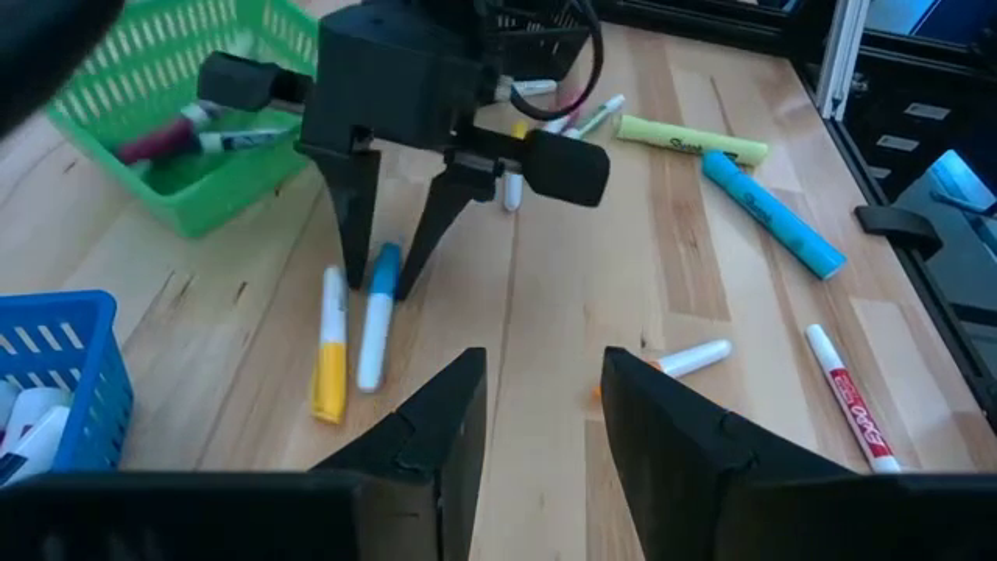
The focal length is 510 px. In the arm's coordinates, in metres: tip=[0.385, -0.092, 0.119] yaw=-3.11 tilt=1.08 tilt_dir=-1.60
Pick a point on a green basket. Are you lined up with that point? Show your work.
Green basket: at (203, 116)
Where the gripper would land if lowered straight down: (492, 542)
Error right in the picture ≈ -0.182 m
Error up in the picture ≈ 0.219 m
Picture right, in the arm's axes = (cos(yaw), sin(yaw)) = (cos(-3.11), sin(-3.11)) = (-1.000, -0.032)
Picture up, in the arm's axes = (-sin(yaw), cos(yaw)) = (0.032, -1.000)
Move = error right × picture right + error up × picture up = -0.182 × (-1.000, -0.032) + 0.219 × (0.032, -1.000) = (0.189, -0.213) m
New position = tip + move = (0.385, -0.092) + (0.189, -0.213) = (0.574, -0.305) m
Distance to move = √(0.189² + (-0.213)²) = 0.285 m
Lined up (within 0.02 m)? 0.285 ≥ 0.02, so no
